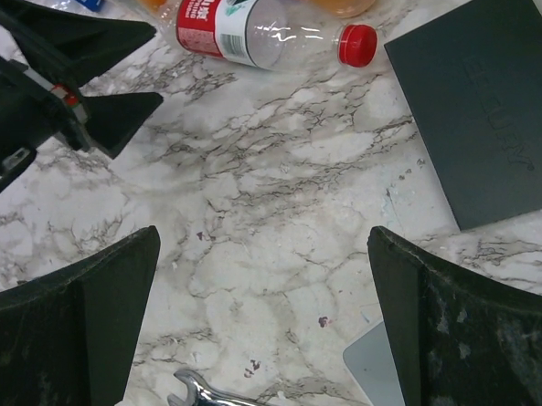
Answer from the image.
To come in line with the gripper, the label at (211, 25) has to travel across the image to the right.
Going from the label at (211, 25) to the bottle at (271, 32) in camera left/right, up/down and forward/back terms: 5.6 cm right, 0.3 cm down and 0.8 cm forward.
